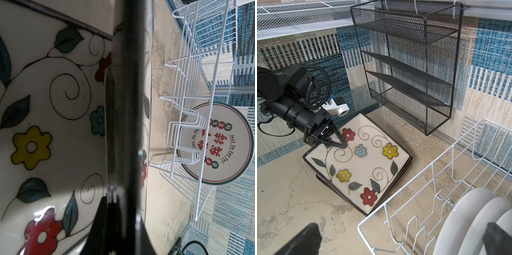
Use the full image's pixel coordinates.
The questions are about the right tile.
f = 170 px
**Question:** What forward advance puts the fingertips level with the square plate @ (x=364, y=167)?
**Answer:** I'd say 33.1 cm.

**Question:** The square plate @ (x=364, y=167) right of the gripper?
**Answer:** no

